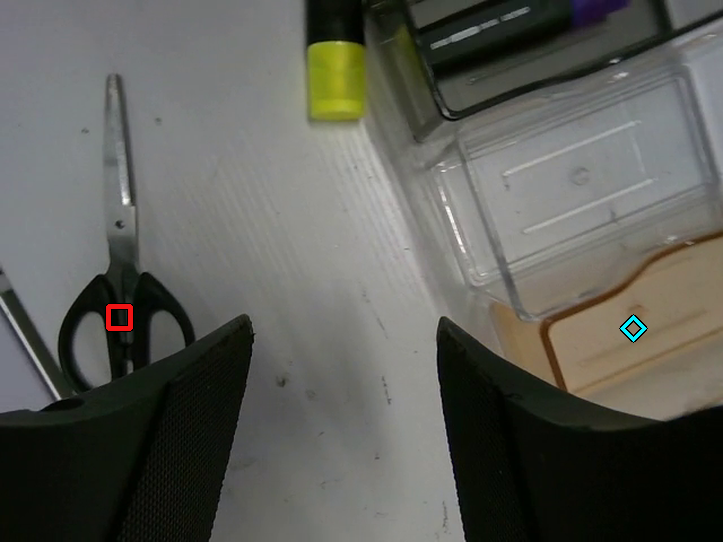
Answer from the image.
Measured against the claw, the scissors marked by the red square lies left.
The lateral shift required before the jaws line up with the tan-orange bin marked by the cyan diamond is 157 mm to the right.
